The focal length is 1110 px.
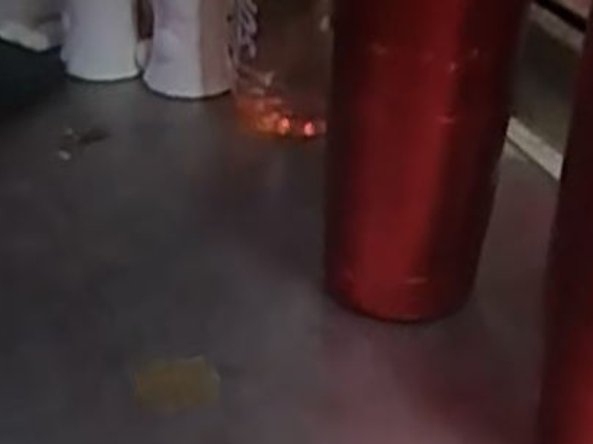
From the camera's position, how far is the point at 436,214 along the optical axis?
20.75 inches

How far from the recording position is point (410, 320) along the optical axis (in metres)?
0.554

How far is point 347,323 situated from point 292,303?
0.033 metres

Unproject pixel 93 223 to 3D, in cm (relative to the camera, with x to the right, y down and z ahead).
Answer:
(-11.4, 0.1, 62.1)

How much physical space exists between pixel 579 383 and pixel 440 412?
7.8 cm

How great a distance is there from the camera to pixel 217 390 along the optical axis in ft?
1.660

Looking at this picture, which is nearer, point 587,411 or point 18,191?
point 587,411

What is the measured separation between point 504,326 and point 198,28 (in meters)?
0.337

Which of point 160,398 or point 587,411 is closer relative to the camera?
point 587,411

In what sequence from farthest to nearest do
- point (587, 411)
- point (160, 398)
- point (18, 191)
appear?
1. point (18, 191)
2. point (160, 398)
3. point (587, 411)

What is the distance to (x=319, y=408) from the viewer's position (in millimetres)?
499

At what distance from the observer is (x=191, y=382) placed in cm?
51.5

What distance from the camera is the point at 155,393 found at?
51.3cm

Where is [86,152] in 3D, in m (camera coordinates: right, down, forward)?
(-0.135, -0.045, 0.710)

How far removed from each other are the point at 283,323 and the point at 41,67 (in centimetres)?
41.6

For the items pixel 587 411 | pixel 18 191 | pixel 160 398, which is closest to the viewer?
pixel 587 411

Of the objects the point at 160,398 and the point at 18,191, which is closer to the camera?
the point at 160,398

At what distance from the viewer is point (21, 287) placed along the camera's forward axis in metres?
0.578

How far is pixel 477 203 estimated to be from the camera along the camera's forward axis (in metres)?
0.530

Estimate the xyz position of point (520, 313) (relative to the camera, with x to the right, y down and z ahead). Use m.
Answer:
(0.113, 0.047, 0.563)

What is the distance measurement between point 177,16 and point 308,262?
265mm

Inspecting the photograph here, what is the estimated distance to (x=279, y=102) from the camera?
0.776 m

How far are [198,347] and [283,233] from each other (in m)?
0.104
